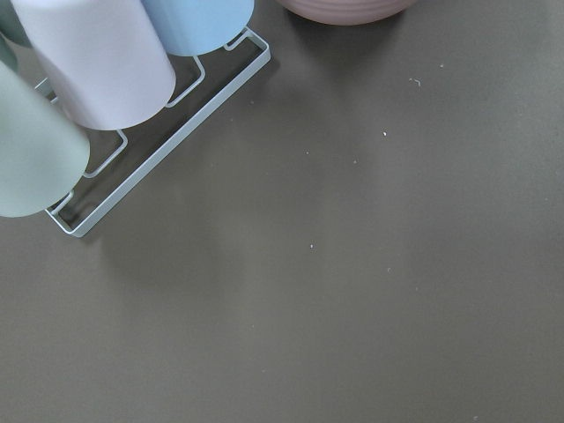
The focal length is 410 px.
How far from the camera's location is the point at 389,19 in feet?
1.21

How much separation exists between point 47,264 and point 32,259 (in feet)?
0.05

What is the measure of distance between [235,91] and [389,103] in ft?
0.44

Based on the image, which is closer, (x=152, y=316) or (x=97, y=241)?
(x=152, y=316)

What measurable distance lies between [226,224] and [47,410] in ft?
0.63

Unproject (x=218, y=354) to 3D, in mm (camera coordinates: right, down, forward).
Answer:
(-47, 104, 303)

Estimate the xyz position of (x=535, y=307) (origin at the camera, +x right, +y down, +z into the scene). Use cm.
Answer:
(18.1, 6.7, 29.3)

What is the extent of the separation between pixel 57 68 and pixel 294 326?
0.23m

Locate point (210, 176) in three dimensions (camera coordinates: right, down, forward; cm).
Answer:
(-6.0, -3.1, 34.2)

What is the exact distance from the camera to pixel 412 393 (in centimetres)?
28.4

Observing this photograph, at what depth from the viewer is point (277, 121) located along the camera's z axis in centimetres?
35.0

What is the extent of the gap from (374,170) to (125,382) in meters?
0.25

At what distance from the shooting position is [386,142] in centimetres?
33.6

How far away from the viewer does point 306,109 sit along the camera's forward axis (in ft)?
1.15

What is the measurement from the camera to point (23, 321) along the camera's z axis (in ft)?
1.06

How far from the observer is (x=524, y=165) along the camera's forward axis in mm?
321

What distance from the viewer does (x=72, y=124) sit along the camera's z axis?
0.844 feet

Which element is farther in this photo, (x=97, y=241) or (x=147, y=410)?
(x=97, y=241)

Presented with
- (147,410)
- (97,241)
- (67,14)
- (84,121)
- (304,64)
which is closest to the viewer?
(67,14)

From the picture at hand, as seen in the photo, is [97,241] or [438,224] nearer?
[438,224]

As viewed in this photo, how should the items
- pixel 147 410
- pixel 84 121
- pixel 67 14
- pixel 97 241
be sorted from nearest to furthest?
pixel 67 14 → pixel 84 121 → pixel 147 410 → pixel 97 241

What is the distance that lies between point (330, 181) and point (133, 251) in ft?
0.55

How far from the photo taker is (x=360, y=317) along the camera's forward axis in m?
0.30
